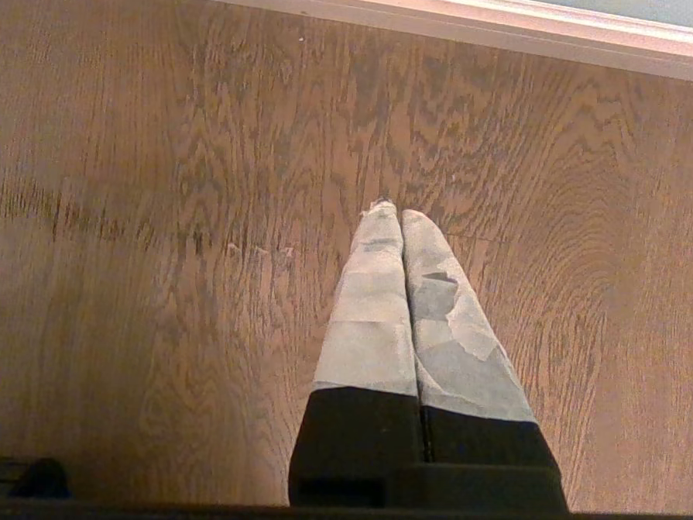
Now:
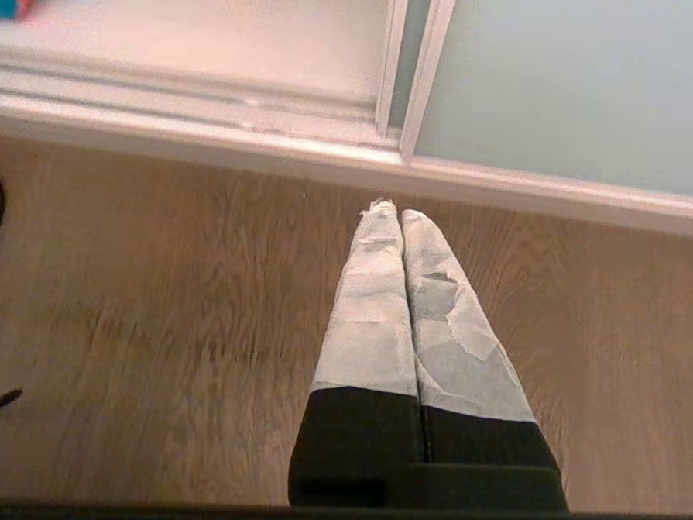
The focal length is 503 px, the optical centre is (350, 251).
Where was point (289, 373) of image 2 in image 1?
[289, 268]
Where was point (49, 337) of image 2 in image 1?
[5, 226]
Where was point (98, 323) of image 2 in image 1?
[60, 209]
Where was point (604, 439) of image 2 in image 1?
[643, 343]
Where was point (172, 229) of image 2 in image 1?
[133, 88]
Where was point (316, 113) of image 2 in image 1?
out of view
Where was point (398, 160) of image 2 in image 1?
out of view
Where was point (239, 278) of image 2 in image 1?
[223, 153]
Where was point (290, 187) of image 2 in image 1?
[283, 28]
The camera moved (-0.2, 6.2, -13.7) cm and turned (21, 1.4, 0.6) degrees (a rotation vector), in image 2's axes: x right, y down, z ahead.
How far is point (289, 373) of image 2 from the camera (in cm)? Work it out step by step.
In image 1: (289, 268)
Lens distortion: small
Corrected for the turn = (289, 268) rotated by (-21, -1.4, -0.6) degrees = (272, 465)
Parallax in y = 465 - 373 = 92 px
Pixels from centre = 465 - 251 = 214 px
Depth = (focal length * move down - pixels from centre * move ahead) / parallax = (503 * 6.2 - 214 * (-13.7)) / 92 = (3118.6 - (-2931.8)) / 92 = 6050.4 / 92 = 65.8 cm
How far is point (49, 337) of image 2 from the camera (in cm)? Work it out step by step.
In image 1: (5, 226)
Lens distortion: small
Corrected for the turn = (5, 226) rotated by (-21, -1.4, -0.6) degrees = (-32, 421)
Parallax in y = 421 - 337 = 84 px
Pixels from centre = 421 - 251 = 170 px
Depth = (focal length * move down - pixels from centre * move ahead) / parallax = (503 * 6.2 - 170 * (-13.7)) / 84 = (3118.6 - (-2329)) / 84 = 5447.6 / 84 = 64.9 cm
